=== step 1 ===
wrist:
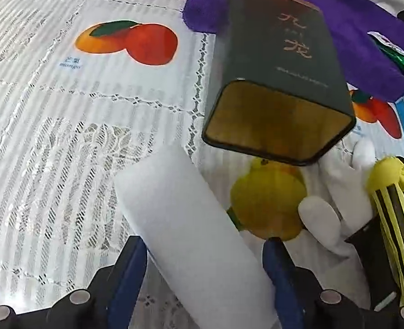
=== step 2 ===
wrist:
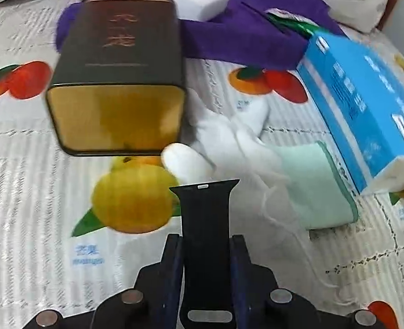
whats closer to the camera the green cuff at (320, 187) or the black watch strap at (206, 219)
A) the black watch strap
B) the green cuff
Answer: A
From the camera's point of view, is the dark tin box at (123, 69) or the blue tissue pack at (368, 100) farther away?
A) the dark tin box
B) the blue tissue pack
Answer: B
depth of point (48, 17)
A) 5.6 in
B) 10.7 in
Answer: B
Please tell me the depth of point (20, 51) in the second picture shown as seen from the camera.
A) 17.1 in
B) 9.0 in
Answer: B
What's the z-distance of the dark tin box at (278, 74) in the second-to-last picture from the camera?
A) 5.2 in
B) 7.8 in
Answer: A
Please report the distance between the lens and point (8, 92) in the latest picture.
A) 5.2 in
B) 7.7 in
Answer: B
